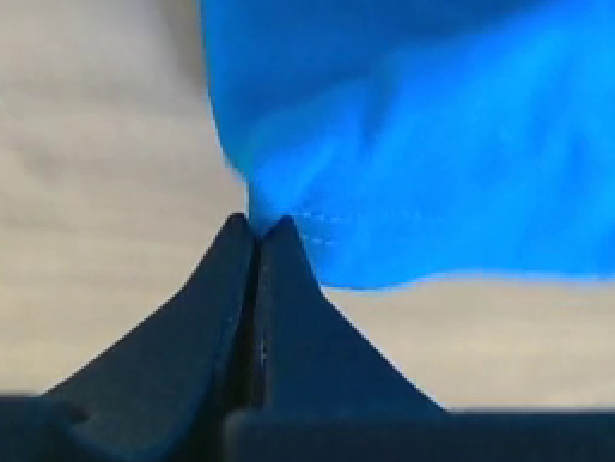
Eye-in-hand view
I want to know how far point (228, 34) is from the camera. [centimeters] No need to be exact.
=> Depth: 20 centimeters.
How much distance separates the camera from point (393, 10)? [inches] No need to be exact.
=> 8 inches from the camera.
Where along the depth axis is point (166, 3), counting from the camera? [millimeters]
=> Approximately 204 millimeters.
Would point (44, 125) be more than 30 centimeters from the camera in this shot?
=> No
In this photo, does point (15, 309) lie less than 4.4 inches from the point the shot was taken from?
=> No
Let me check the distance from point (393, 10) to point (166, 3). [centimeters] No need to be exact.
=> About 5 centimeters.
